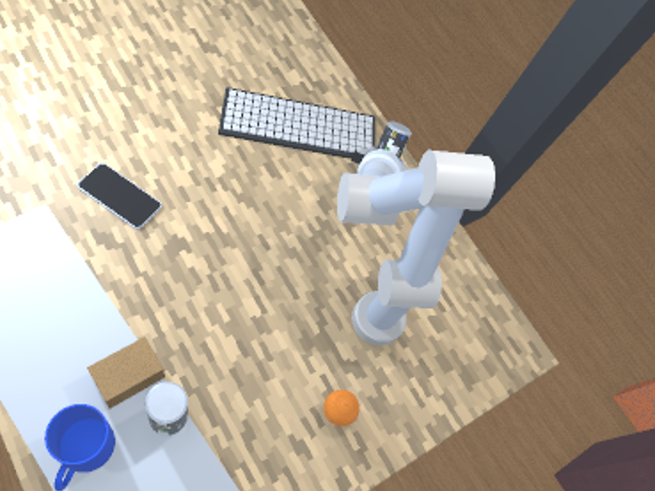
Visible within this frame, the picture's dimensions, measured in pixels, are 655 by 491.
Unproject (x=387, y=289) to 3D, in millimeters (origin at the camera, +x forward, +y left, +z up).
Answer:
(1005, -103, -76)

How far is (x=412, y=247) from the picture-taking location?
0.948 m

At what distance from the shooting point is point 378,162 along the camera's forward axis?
3.538 feet

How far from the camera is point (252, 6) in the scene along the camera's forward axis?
1.519m

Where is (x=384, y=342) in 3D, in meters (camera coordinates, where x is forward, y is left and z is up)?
(1.161, -0.112, -0.192)

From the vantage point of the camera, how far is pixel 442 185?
2.728ft

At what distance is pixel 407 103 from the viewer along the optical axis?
8.187ft

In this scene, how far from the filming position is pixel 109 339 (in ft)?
3.508

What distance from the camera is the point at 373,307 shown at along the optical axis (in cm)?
112.4

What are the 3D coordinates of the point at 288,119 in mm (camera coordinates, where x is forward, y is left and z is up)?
(1361, 88, 288)

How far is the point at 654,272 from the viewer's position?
2.380 metres

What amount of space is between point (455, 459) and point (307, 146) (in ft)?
3.728

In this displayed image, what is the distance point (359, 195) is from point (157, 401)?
0.455 meters

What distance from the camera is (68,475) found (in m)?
0.930

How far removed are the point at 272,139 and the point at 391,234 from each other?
341mm

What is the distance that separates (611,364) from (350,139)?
141.8 centimetres
